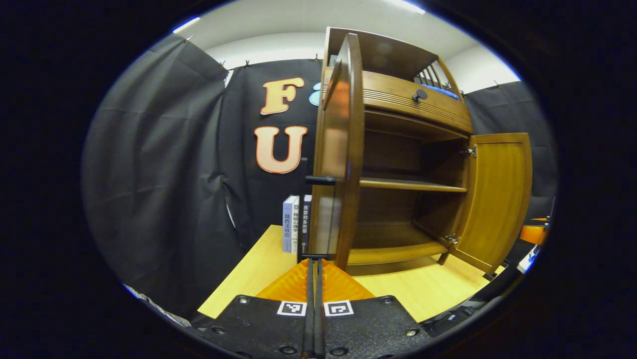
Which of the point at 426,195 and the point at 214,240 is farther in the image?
the point at 214,240

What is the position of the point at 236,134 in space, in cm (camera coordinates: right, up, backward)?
(-54.4, 36.6, -92.3)

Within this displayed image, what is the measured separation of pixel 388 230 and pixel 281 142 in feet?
2.669

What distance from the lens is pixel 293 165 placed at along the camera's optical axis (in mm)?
925

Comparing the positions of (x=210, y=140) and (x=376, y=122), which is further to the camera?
(x=210, y=140)

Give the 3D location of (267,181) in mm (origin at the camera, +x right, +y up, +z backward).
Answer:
(-317, 7, -976)

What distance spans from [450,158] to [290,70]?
3.782 feet

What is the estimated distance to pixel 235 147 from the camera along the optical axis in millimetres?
937

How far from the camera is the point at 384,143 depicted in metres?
0.696

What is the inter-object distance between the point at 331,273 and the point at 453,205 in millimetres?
648

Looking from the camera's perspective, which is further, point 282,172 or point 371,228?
point 282,172

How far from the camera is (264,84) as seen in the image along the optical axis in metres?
0.871

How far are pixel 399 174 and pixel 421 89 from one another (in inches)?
19.45

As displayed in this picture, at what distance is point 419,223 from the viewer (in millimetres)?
704

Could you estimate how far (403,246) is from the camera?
548mm

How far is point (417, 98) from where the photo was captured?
34.4cm

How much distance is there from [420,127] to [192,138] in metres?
1.087

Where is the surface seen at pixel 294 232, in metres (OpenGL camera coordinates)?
(-0.090, -0.227, -0.606)

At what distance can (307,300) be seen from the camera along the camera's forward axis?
72 millimetres

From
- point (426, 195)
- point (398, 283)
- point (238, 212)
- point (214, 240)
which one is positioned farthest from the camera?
point (238, 212)

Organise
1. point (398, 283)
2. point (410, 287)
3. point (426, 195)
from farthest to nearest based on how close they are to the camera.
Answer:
1. point (426, 195)
2. point (398, 283)
3. point (410, 287)

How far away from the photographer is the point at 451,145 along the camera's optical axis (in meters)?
0.477

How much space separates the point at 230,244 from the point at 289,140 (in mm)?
883
